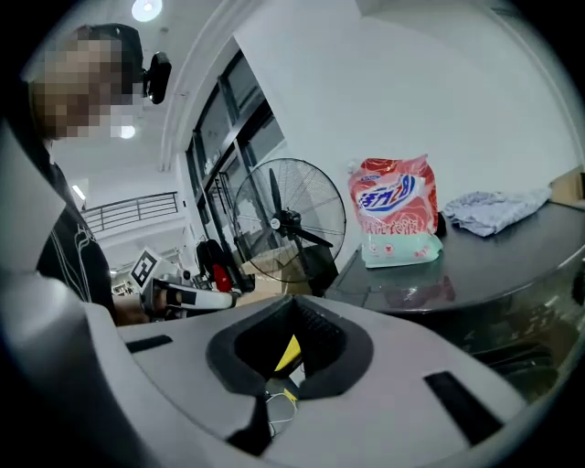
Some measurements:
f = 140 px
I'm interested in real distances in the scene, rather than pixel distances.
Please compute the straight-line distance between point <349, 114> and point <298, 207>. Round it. 70cm
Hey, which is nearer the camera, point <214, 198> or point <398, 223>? point <398, 223>
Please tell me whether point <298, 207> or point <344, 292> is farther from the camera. point <298, 207>
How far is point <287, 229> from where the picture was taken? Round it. 85cm
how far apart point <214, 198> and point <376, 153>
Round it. 324cm
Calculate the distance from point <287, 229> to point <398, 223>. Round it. 67cm
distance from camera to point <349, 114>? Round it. 70cm
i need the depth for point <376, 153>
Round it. 69cm
